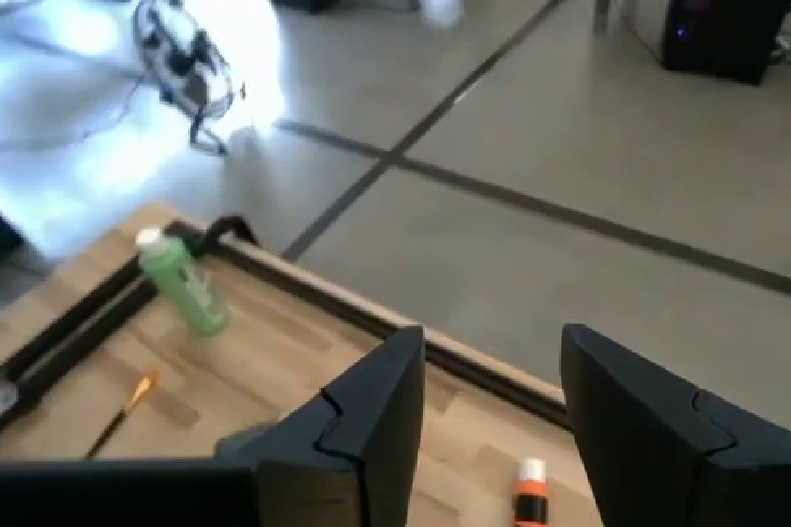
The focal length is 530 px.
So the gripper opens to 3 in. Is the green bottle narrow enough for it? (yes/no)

yes

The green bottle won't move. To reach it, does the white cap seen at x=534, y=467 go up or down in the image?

up

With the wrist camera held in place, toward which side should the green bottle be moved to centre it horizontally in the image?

right

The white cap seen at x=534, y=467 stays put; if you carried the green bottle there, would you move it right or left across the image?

right

